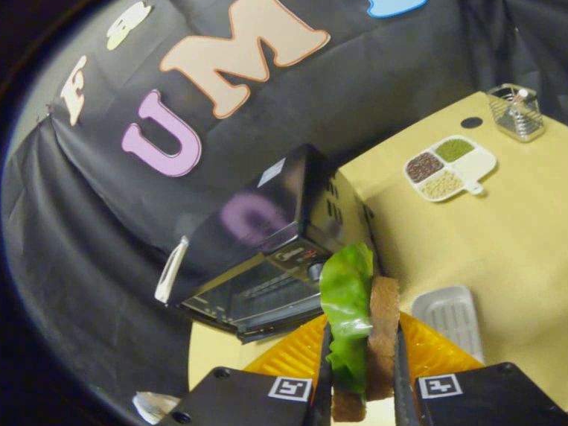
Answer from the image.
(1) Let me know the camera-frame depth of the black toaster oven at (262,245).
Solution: 0.243 metres
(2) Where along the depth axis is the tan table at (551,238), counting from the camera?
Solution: 0.162 metres
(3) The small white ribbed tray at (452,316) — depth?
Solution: 0.212 metres
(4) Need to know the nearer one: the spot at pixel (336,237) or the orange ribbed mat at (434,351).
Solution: the orange ribbed mat at (434,351)
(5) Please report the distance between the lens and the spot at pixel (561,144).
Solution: 0.186 metres
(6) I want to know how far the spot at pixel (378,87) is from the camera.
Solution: 0.500 metres
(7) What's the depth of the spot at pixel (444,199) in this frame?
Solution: 0.324 metres
